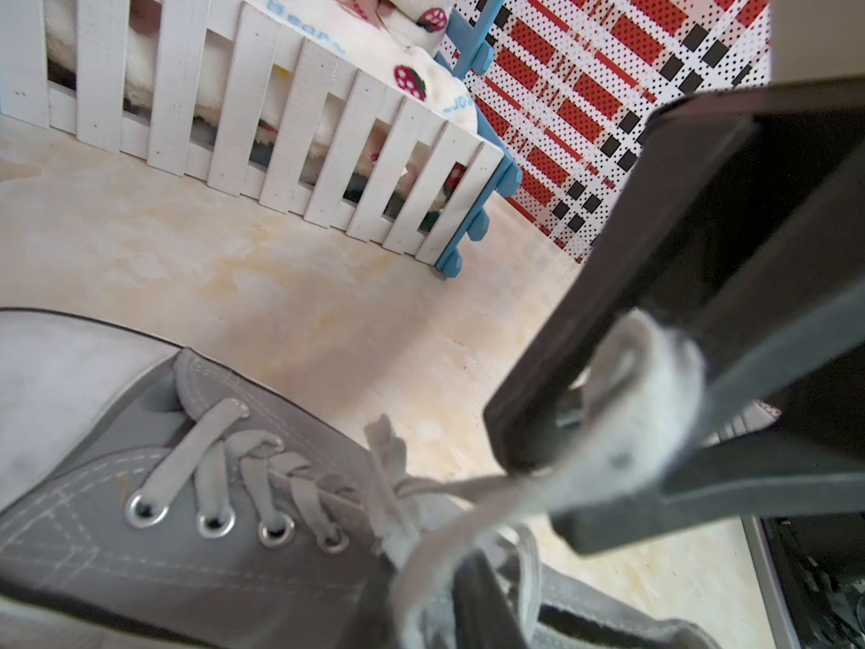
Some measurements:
left-right and up-down from the tool axis to the grey canvas shoe: left by 3 inches, up by 0 inches
